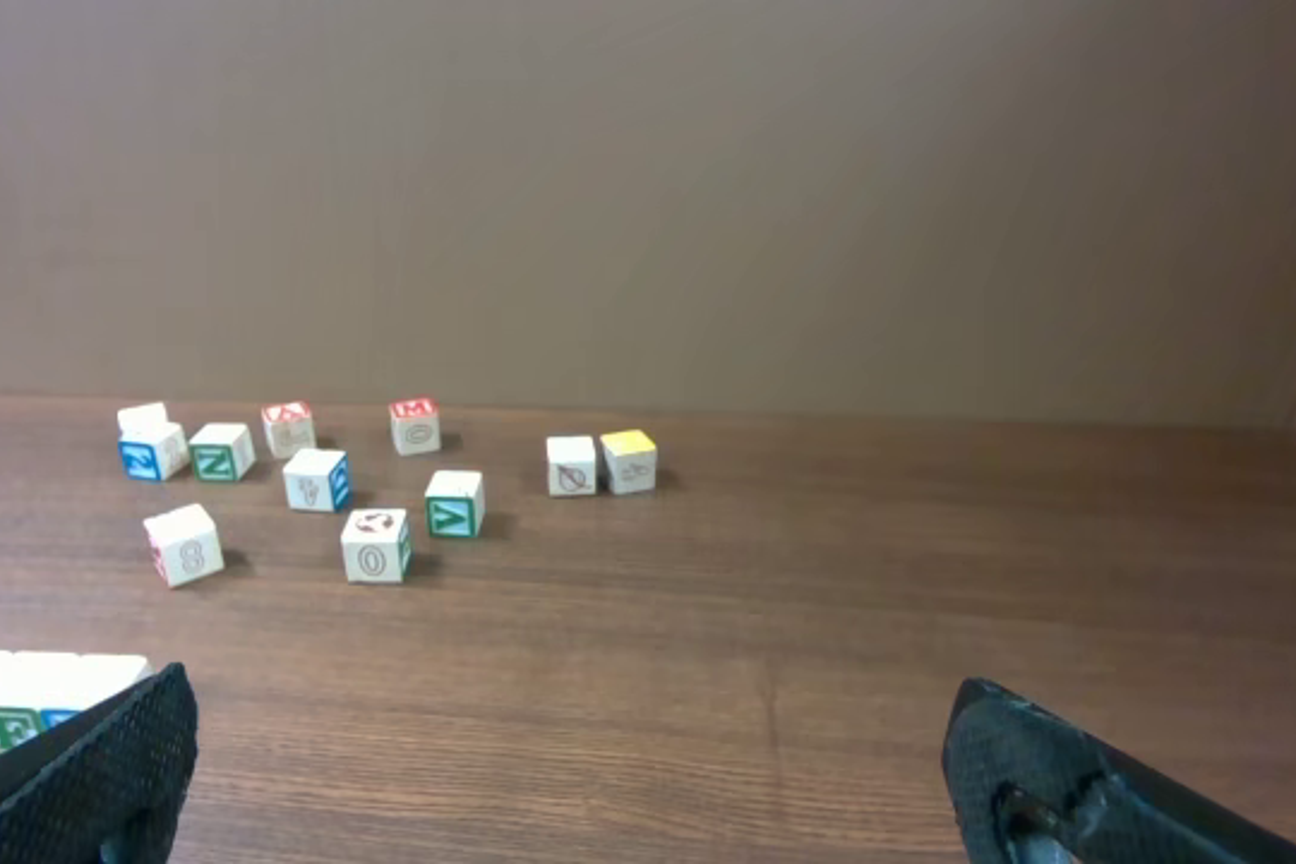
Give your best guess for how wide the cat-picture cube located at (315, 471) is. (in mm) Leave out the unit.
39
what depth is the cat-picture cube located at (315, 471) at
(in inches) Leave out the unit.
19.1
